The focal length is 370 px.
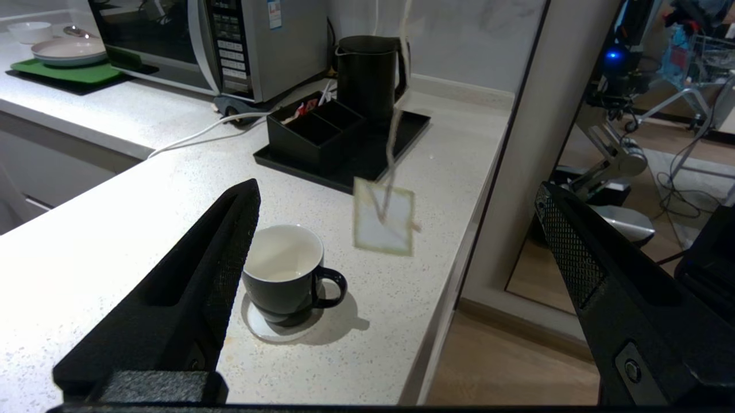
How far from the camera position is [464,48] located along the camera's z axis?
0.959 metres

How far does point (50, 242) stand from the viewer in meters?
0.523

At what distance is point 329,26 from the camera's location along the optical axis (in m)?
1.054

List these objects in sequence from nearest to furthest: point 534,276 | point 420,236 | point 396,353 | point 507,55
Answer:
point 396,353 < point 420,236 < point 507,55 < point 534,276

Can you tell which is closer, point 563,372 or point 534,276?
point 563,372

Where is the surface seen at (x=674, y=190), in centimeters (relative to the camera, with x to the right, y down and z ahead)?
(192.4, -14.9, 235.7)

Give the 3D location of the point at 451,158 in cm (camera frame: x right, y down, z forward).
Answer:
(16.6, -11.3, 77.4)

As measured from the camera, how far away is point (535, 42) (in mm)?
882

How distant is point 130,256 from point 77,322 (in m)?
0.106

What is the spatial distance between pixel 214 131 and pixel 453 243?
566 mm

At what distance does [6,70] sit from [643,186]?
3.051 metres

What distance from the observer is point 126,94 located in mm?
945

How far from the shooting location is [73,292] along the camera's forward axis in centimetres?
46.0

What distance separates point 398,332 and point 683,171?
2880 millimetres

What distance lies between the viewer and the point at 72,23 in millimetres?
1469

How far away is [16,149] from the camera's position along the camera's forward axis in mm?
1085

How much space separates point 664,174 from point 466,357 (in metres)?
2.100

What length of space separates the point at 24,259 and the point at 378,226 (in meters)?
0.490

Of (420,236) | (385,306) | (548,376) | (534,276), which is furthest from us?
(534,276)

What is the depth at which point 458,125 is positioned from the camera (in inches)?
35.50

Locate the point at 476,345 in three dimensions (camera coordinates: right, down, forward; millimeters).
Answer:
(389, 483, 1371)

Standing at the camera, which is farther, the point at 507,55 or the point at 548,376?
the point at 548,376
